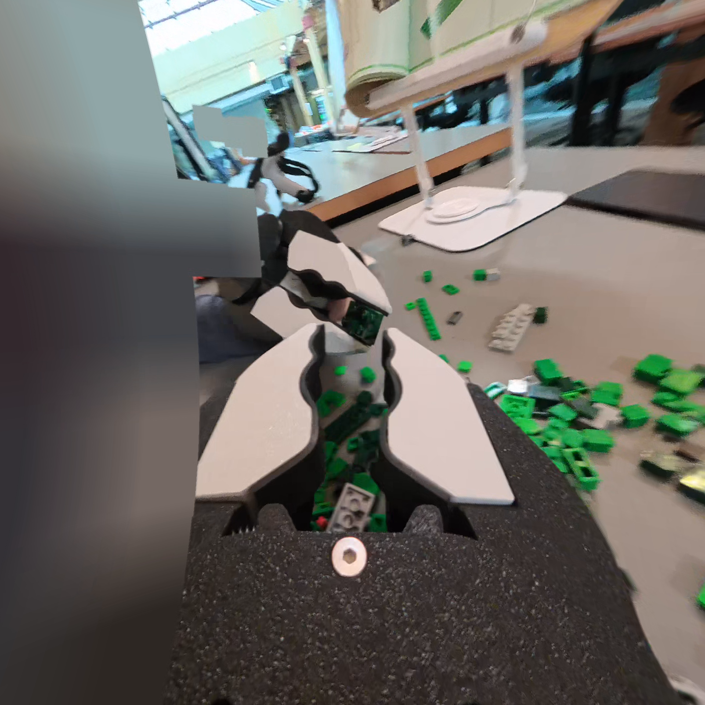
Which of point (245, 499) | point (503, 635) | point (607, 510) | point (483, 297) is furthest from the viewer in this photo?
point (483, 297)

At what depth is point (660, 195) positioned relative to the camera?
12.15 inches

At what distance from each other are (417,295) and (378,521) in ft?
0.719

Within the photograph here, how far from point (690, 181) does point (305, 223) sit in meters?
0.414

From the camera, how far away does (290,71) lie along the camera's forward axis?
16.001 ft

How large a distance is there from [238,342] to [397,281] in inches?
7.36

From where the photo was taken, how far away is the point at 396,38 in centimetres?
32.4

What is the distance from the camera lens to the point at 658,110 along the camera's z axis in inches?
73.02

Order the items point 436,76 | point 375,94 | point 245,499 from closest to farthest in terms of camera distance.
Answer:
point 245,499, point 436,76, point 375,94

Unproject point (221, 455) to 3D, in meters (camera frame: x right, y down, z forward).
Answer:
(-0.031, 0.025, 0.070)

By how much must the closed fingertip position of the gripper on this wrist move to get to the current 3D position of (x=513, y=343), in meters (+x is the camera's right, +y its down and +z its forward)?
(0.116, 0.003, 0.071)

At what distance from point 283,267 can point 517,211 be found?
1.072 feet

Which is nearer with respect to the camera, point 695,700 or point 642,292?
point 695,700

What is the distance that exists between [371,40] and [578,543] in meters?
0.462

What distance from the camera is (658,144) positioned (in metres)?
1.910

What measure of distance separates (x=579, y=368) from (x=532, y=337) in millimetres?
38

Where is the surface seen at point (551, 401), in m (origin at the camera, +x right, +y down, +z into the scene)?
(0.114, 0.028, 0.169)

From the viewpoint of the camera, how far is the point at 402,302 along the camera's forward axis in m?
0.304

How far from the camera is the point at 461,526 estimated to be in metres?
0.062

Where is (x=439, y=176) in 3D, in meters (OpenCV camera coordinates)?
(0.180, -0.363, 0.610)

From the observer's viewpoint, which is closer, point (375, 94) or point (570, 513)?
point (570, 513)

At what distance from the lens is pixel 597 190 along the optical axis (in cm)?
36.1

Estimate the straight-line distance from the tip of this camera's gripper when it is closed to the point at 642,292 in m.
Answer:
0.230

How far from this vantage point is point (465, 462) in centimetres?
6.9

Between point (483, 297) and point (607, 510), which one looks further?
point (483, 297)

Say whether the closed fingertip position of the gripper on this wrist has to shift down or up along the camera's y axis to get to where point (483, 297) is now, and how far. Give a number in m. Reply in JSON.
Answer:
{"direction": "up", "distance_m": 0.041}

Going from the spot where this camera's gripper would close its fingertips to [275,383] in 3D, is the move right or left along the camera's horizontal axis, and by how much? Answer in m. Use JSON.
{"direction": "left", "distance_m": 0.024}
